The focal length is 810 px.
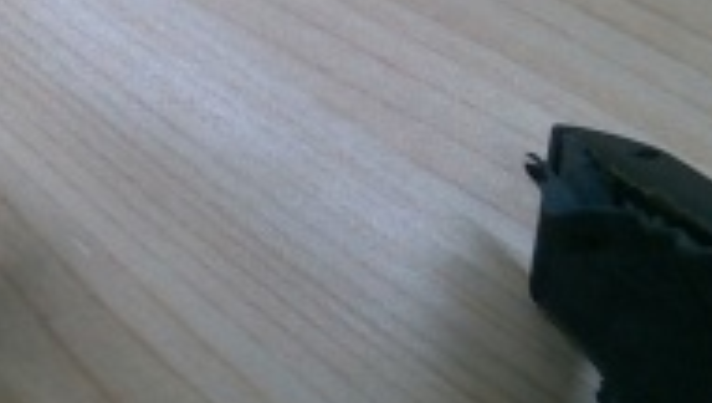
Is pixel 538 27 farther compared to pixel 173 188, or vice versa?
pixel 538 27

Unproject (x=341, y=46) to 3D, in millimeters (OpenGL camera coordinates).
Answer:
(-3, 24, -125)

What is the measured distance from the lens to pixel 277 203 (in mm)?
113

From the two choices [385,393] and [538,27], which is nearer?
[385,393]

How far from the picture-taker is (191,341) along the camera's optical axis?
0.103 meters

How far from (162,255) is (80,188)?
0.015 meters

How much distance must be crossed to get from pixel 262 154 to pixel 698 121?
2.56 inches

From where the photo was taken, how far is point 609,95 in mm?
130

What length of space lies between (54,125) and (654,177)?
76 millimetres

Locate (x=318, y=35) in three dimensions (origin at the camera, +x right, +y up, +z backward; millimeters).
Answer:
(-6, 26, -125)

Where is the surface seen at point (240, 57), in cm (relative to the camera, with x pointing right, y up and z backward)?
(-1.8, 2.2, -12.1)

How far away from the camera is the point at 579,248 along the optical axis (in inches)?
3.49

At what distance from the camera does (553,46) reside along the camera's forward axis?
0.132 meters

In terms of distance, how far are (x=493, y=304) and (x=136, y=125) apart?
54mm

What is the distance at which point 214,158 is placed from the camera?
0.373ft

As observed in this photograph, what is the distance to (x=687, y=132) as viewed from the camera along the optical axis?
130 mm

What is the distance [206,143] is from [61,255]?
26 millimetres

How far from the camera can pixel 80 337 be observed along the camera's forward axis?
0.329 ft

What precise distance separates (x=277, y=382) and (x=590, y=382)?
39 millimetres

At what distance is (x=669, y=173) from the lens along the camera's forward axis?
0.084m
